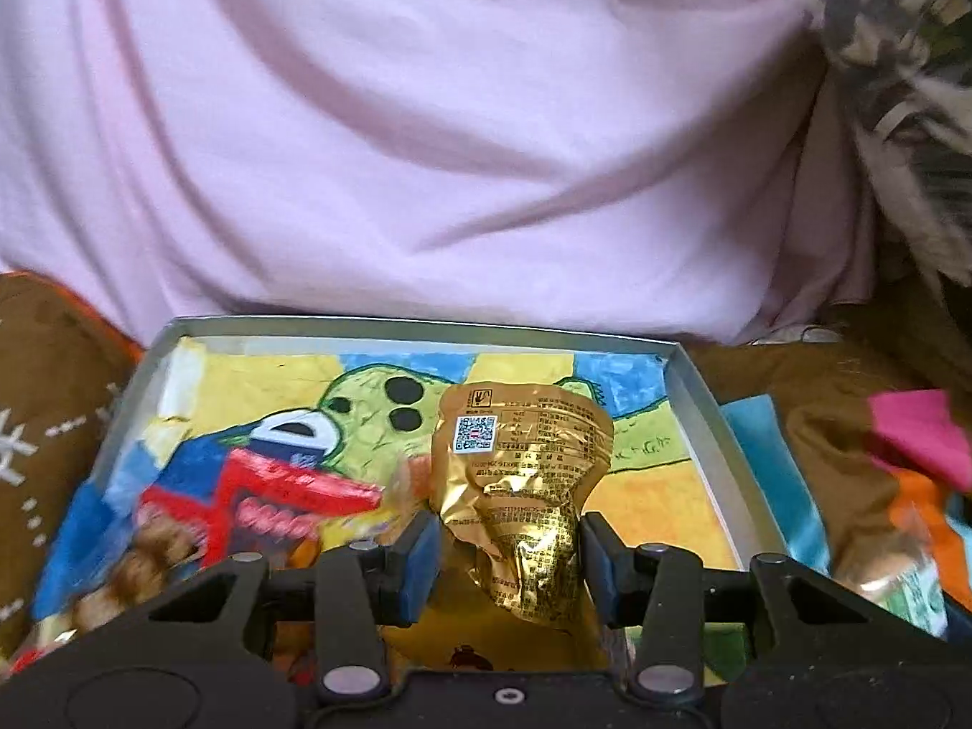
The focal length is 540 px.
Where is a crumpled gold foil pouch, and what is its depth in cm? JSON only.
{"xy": [526, 476], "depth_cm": 15.5}
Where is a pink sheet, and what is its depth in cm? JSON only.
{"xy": [397, 118], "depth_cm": 29.9}
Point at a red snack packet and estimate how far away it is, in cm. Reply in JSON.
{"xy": [268, 498], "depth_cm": 22.9}
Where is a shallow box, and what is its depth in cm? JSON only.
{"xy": [713, 448], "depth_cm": 31.6}
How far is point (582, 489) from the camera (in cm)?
15.4
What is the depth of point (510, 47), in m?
0.30
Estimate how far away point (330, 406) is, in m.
0.31
